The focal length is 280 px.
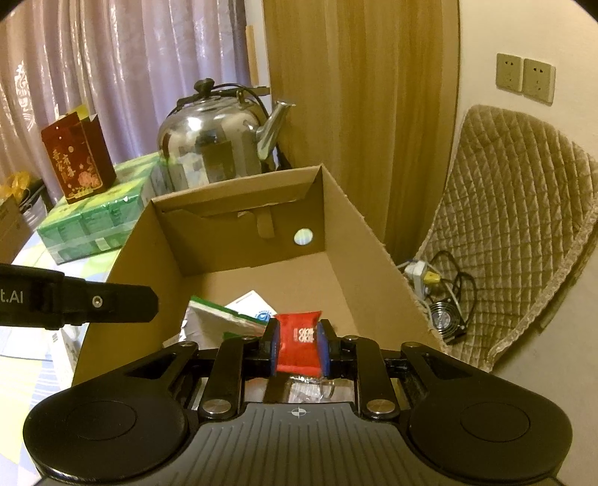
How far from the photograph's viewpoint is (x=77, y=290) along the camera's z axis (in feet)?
0.27

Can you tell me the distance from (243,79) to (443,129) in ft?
3.19

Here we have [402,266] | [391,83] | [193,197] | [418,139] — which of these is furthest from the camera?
[402,266]

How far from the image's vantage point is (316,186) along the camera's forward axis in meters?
0.32

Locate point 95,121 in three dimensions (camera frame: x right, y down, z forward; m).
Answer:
(-0.378, -0.257, 0.375)

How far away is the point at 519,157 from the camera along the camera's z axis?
0.40 m

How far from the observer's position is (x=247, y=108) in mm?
426

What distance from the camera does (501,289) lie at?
483 millimetres

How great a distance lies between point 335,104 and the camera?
55.8cm

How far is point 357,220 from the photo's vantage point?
226 millimetres

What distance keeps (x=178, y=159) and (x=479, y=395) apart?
0.52 meters

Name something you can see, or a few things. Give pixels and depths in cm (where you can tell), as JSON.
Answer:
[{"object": "white card", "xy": [250, 303], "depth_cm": 29.5}, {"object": "cardboard box", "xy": [348, 239]}, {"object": "red packet", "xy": [299, 344], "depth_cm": 22.8}]

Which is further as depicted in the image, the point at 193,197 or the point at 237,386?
the point at 193,197

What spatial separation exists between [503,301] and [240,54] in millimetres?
1390

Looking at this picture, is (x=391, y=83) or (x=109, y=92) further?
(x=109, y=92)

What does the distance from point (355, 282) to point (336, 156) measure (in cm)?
46.2

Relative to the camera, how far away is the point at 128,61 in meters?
0.92

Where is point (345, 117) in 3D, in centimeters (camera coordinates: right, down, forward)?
(11.0, -32.5, 58.2)
